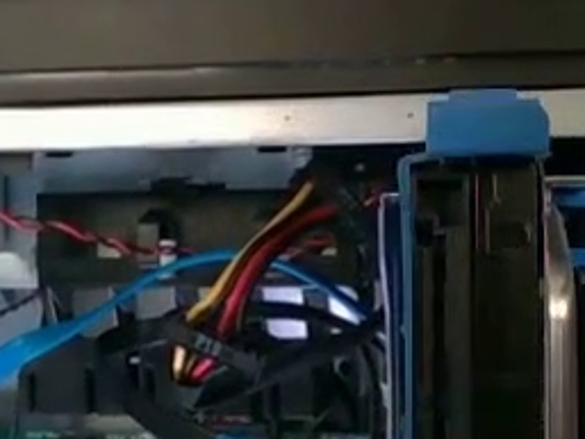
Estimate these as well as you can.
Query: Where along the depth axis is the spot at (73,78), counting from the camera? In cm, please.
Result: 22.3 cm.
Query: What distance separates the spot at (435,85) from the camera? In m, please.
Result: 0.204 m.
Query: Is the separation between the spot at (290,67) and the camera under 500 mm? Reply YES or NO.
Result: YES.
